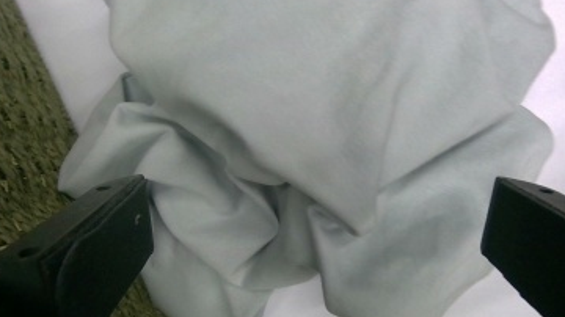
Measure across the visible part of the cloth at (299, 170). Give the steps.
Real span ~ 22.8 cm
Endpoints: (61, 170), (539, 170)
Span in pixels = 539 - 61 = 478 px
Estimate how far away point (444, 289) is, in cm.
15.2
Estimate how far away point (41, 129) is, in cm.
16.5
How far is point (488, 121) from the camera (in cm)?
13.7
